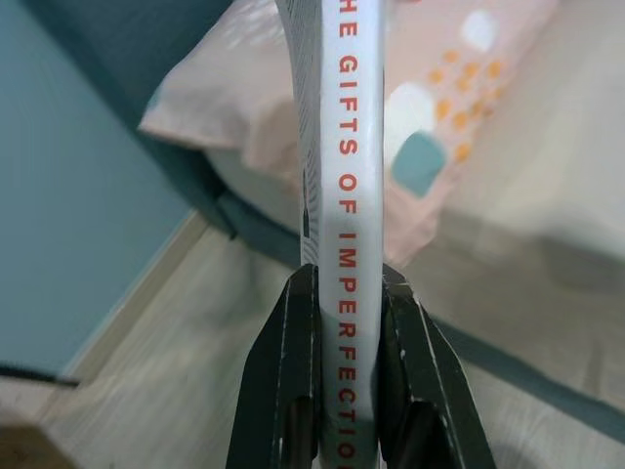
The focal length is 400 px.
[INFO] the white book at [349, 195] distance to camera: 0.07 m
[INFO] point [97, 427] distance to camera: 0.78 m
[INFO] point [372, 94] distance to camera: 0.08 m
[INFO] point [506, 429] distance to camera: 0.64 m
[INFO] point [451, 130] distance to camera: 0.33 m
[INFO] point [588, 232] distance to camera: 0.32 m
